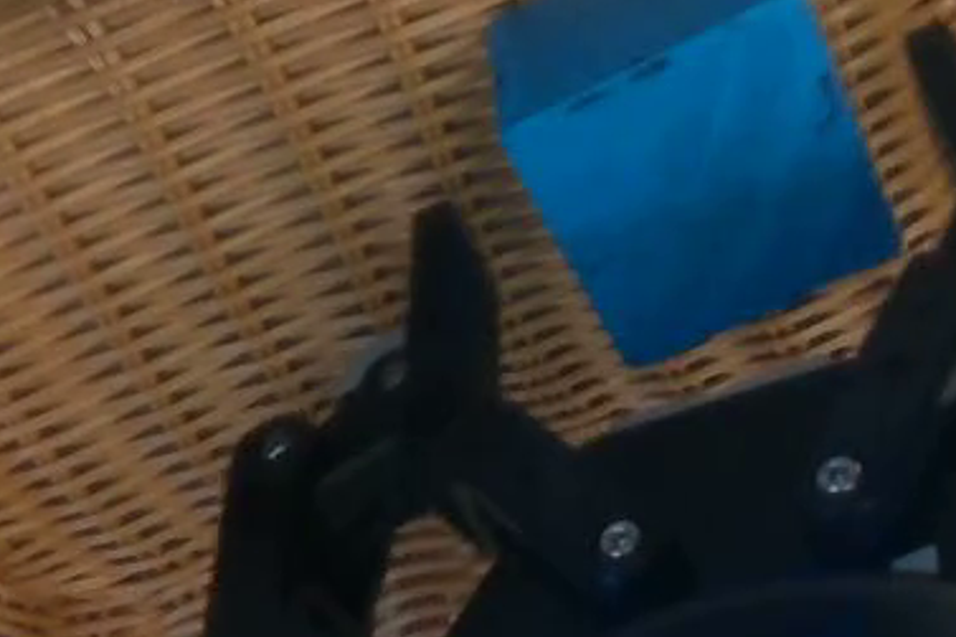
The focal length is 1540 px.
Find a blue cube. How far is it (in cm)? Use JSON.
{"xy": [696, 130], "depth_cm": 23.8}
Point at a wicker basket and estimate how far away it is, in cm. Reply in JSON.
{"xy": [49, 277], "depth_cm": 30.8}
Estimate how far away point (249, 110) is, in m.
0.292
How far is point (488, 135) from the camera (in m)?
0.296
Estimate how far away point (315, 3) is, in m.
0.282
